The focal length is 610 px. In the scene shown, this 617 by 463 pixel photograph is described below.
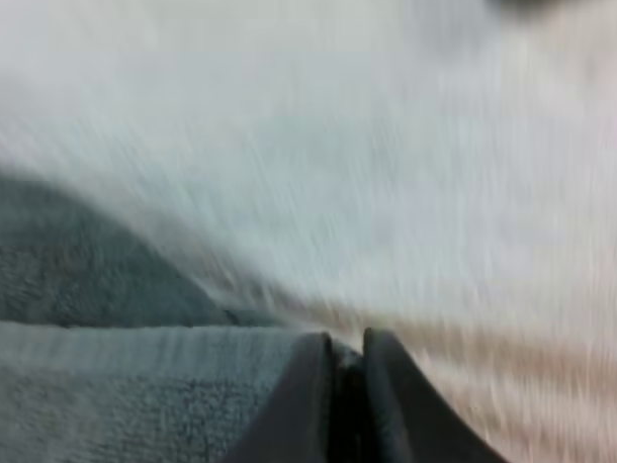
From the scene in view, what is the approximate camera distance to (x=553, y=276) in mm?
285

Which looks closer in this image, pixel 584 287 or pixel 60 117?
pixel 584 287

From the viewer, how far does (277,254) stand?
1.049 ft

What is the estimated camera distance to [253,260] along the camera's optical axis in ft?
1.057

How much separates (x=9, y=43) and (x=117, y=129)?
10.2 centimetres

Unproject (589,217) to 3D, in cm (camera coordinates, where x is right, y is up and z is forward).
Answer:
(13.0, 0.6, 28.7)

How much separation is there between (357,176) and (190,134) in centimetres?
9.9

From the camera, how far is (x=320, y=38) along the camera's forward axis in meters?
0.339

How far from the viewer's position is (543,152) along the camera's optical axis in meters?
0.298

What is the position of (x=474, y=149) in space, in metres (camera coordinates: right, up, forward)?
(0.083, 0.041, 0.307)

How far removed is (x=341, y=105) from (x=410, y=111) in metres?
0.037

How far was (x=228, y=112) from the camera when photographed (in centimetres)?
34.4

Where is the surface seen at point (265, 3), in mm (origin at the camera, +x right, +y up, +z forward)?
(-24, 129, 352)

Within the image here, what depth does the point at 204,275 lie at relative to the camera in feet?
1.072

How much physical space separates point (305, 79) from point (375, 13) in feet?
0.167

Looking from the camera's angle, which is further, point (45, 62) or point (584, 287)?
point (45, 62)

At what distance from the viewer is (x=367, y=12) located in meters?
0.335

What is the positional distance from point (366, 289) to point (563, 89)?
13.7cm

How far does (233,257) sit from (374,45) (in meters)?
0.135

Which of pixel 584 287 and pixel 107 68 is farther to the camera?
pixel 107 68

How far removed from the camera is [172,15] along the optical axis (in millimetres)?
365
